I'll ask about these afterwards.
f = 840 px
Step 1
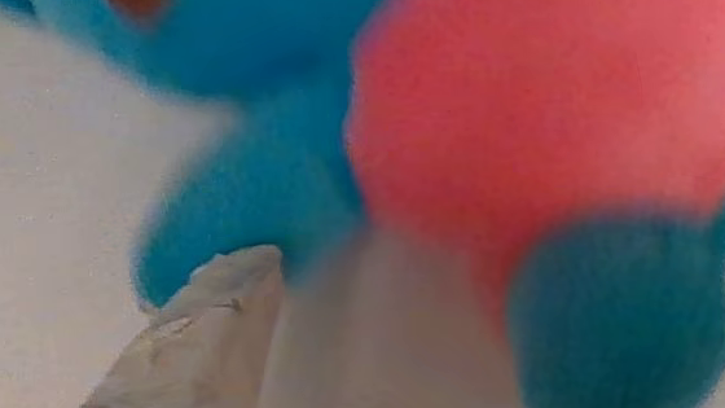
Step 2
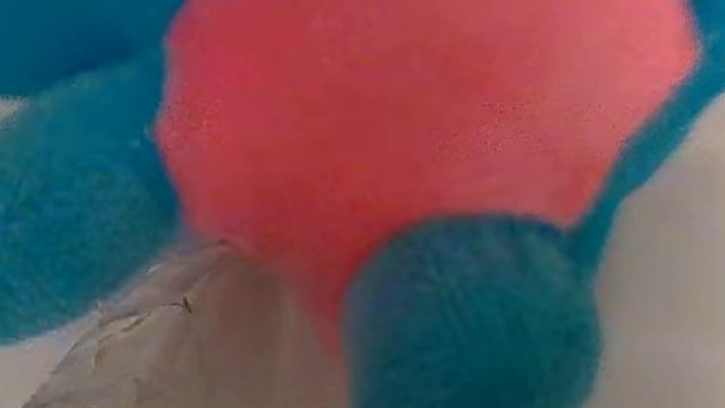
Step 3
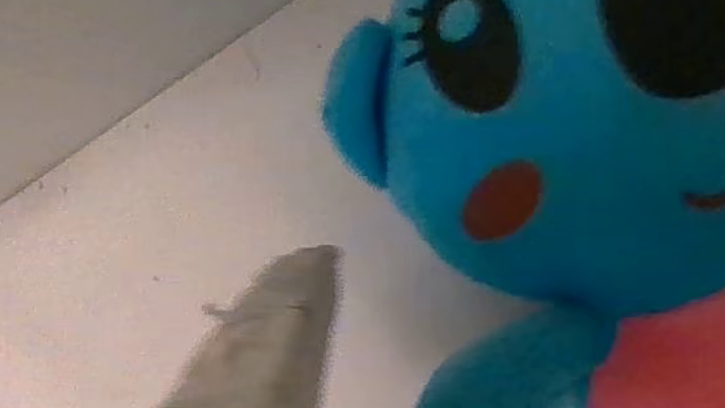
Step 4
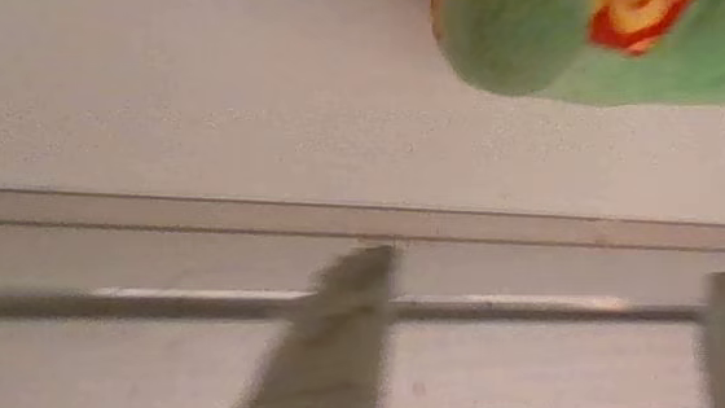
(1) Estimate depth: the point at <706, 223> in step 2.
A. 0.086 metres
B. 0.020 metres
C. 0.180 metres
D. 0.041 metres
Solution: C. 0.180 metres
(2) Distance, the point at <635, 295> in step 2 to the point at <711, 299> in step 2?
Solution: 0.018 metres
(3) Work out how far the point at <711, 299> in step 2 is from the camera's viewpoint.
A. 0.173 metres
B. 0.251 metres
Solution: A. 0.173 metres
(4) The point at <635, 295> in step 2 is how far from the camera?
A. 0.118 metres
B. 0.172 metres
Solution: B. 0.172 metres
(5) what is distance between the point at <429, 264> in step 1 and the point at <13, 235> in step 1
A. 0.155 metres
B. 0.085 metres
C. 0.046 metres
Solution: B. 0.085 metres
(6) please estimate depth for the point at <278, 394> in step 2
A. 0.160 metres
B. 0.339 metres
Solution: A. 0.160 metres
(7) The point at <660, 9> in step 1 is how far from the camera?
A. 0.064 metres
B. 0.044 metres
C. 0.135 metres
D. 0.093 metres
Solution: C. 0.135 metres
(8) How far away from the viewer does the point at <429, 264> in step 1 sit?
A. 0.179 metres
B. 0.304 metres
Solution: A. 0.179 metres
